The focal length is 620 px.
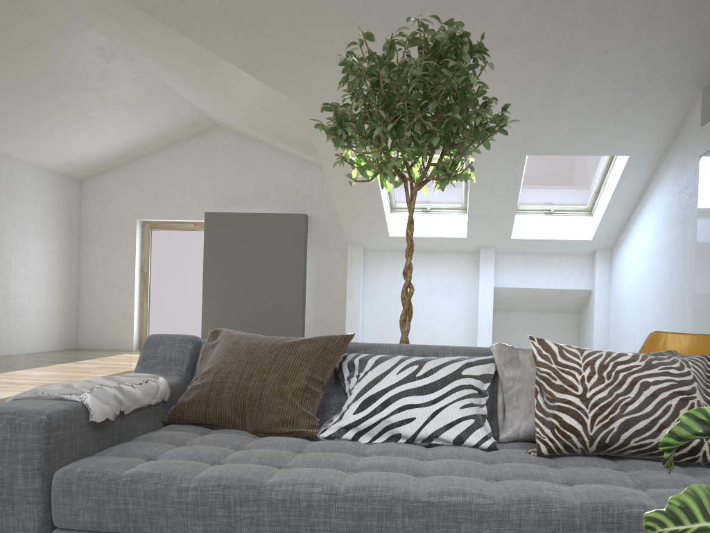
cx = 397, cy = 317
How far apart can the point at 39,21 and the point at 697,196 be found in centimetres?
654

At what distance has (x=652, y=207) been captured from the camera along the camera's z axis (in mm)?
6683

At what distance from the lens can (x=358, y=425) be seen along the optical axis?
72.3 inches

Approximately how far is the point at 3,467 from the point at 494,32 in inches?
188

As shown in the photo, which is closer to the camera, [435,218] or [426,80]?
[426,80]

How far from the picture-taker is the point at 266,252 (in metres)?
9.52

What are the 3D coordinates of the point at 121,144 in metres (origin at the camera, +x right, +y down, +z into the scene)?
(-4.20, -2.63, 9.38)

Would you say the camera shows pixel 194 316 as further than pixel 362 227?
Yes

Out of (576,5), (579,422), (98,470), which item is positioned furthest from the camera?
(576,5)

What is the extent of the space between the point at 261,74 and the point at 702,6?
3.69 m

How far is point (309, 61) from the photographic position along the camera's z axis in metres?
5.45

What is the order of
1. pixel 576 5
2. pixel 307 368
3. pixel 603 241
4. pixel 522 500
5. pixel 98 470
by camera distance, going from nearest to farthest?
1. pixel 522 500
2. pixel 98 470
3. pixel 307 368
4. pixel 576 5
5. pixel 603 241

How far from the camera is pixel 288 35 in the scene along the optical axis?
518cm

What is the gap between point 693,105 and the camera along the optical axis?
5643 mm

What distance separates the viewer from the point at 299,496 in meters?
1.39

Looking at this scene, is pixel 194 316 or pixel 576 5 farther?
pixel 194 316

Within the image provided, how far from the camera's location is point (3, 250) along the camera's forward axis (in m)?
8.49

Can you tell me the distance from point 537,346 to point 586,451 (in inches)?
13.9

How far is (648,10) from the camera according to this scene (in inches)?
186

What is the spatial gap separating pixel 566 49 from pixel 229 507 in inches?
194

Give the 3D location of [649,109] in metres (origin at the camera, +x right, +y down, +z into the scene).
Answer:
(2.34, -1.94, 5.73)

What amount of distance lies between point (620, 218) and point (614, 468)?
6.50 metres

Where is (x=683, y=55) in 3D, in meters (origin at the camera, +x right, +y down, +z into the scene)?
(2.37, -2.17, 5.10)
